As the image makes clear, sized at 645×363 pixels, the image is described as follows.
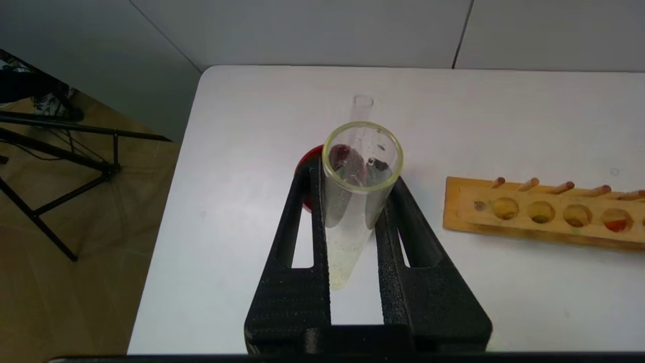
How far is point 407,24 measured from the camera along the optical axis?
378mm

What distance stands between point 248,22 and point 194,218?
0.283 metres

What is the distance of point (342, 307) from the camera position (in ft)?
1.307

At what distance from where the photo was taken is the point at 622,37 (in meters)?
0.347

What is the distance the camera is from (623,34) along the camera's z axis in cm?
34.2

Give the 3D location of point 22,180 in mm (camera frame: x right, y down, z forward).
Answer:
(-1525, 6, 1655)

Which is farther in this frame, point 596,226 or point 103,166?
point 103,166

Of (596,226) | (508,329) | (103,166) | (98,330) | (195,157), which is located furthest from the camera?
(103,166)

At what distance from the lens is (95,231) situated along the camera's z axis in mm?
1461

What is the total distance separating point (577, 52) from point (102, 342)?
1.705 metres

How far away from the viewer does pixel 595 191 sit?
0.306m

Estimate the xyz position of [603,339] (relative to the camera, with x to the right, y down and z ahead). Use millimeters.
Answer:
(296, 167, 336)

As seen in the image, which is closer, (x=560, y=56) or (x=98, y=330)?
(x=560, y=56)

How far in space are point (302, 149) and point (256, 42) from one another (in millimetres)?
165

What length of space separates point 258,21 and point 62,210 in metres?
1.646

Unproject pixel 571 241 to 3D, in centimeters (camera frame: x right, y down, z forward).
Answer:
(28.4, 7.1, 36.2)

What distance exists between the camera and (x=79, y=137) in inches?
63.00

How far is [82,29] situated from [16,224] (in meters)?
1.626

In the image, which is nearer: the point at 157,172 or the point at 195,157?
the point at 195,157

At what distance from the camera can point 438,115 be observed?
17.25 inches

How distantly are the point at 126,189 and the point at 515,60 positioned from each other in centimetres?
158.3

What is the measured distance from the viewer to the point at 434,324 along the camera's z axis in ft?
0.222

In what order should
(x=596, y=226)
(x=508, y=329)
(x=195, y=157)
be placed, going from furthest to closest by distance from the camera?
(x=195, y=157) → (x=508, y=329) → (x=596, y=226)
